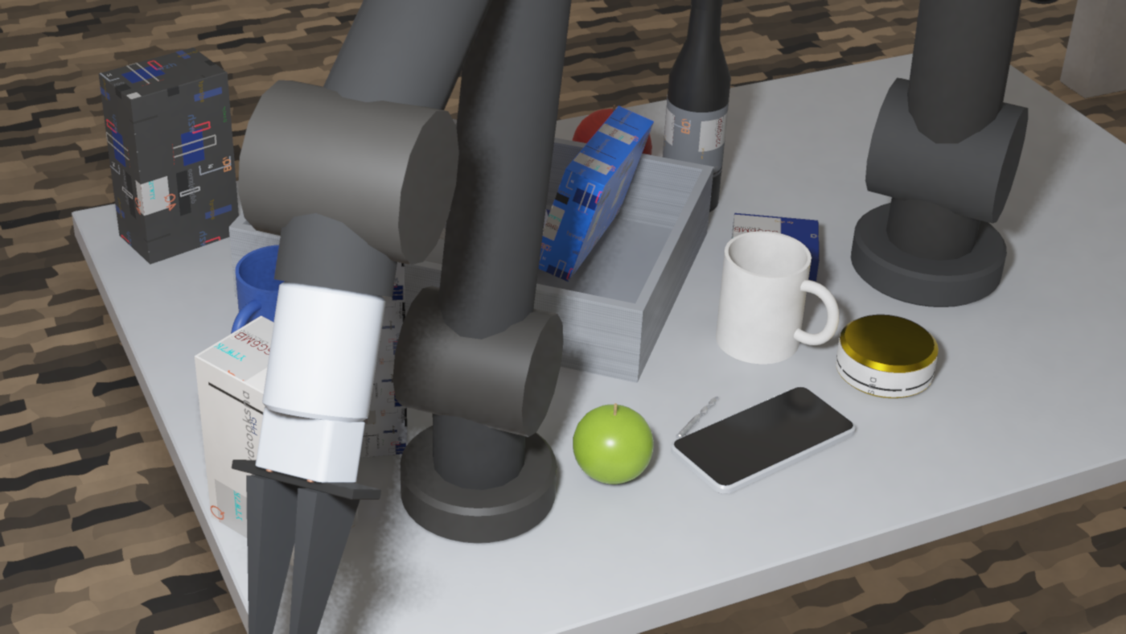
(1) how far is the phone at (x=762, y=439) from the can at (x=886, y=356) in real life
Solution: Measured point to point, the can at (x=886, y=356) and the phone at (x=762, y=439) are 0.5 feet apart.
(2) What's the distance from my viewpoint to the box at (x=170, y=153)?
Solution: From where the picture was taken, the box at (x=170, y=153) is about 5.2 feet away.
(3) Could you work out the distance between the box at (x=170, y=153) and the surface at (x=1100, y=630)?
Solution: The distance of the box at (x=170, y=153) from the surface at (x=1100, y=630) is about 4.3 feet.
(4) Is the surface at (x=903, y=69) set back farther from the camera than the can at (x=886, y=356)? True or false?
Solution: true
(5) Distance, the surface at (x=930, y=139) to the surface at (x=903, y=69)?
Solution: The real-world distance between the surface at (x=930, y=139) and the surface at (x=903, y=69) is approximately 1.6 feet.
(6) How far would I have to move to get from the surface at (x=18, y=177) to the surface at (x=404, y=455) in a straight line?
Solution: The actual distance between the surface at (x=18, y=177) and the surface at (x=404, y=455) is close to 6.1 feet.
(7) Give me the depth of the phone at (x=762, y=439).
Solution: From the look of it, the phone at (x=762, y=439) is 4.7 feet from the camera.
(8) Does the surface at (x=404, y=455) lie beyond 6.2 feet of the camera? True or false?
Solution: false
